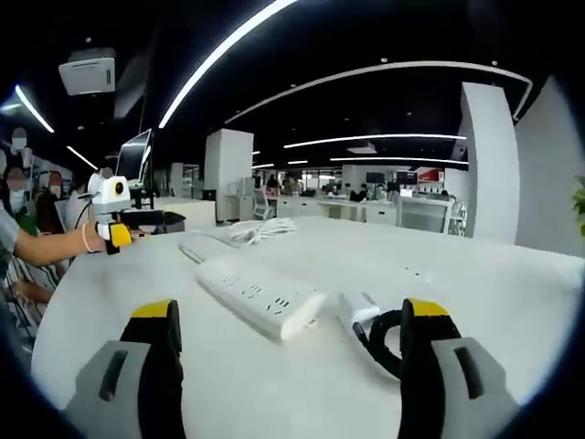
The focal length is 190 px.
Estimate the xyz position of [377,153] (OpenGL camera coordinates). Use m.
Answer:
(2.382, 1.829, -4.735)

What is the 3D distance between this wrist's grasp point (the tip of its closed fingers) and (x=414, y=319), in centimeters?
7.4

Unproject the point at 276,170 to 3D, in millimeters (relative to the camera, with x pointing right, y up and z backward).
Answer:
(-407, 1344, -5183)

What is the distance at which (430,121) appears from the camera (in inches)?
106.61

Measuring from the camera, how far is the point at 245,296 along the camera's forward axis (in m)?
0.22

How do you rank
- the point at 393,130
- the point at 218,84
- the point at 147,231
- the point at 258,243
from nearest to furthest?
the point at 147,231
the point at 258,243
the point at 218,84
the point at 393,130

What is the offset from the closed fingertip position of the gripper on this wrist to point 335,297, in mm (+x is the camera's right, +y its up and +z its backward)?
(52, -59, -135)

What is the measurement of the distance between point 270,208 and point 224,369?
129.34 inches

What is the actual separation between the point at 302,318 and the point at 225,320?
3.63 inches

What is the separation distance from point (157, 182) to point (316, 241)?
544.5 centimetres

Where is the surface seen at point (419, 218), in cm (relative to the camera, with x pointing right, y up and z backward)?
(95.3, 1.1, -122.1)

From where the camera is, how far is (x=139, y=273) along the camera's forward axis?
0.901ft

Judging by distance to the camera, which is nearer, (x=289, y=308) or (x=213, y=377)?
(x=213, y=377)

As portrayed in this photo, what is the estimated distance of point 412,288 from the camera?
0.881 feet

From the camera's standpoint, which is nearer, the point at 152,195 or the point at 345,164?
the point at 152,195

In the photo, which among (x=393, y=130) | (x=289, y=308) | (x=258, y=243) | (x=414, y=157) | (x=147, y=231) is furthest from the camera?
(x=414, y=157)

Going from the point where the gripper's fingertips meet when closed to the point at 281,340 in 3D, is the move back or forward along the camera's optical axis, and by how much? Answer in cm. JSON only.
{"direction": "forward", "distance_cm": 4.7}

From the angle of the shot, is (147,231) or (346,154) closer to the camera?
(147,231)

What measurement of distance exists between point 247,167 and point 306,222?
170.84 inches

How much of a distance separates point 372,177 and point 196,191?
4827 millimetres

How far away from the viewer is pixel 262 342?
0.558 ft

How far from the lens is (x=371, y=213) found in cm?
218.0

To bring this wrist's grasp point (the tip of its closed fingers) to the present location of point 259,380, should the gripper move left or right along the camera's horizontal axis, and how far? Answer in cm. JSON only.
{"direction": "left", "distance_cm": 3.8}

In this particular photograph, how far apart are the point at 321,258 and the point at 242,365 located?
0.32m

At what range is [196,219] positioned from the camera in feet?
6.47

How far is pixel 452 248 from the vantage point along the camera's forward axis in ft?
1.54

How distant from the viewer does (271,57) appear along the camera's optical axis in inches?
75.00
